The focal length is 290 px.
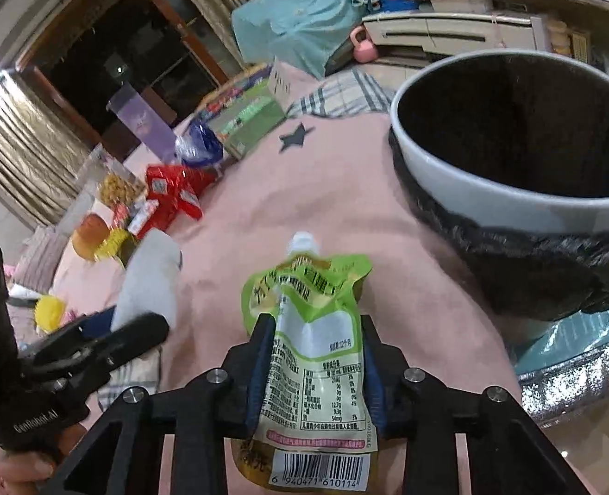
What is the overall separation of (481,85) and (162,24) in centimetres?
370.1

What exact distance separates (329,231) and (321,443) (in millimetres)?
130

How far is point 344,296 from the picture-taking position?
0.117 metres

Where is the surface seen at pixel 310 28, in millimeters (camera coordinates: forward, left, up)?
(1379, -24, 1356)

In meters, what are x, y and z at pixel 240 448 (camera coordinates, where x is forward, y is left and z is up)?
(0.073, 0.021, -0.064)

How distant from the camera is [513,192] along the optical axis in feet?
0.299

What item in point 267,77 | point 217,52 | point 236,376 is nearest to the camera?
point 236,376

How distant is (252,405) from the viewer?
0.071m

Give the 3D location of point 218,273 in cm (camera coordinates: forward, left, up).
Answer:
(22.0, 6.8, -2.1)

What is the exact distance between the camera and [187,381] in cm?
17.3

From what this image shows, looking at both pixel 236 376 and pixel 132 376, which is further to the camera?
pixel 132 376

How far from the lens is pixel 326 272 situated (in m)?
0.129

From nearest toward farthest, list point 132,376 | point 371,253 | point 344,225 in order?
point 371,253 < point 344,225 < point 132,376

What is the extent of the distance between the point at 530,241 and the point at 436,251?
0.051 meters

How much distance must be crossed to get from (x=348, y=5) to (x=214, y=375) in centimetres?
199.8

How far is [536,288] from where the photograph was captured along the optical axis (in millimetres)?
92

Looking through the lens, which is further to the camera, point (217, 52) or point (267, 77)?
point (217, 52)

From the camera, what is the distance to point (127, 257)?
320mm

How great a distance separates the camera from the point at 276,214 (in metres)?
0.224

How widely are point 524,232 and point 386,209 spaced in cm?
8.2

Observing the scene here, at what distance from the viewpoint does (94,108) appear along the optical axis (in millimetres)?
2484

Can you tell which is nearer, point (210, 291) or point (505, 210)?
point (505, 210)

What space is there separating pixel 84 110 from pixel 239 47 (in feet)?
7.169
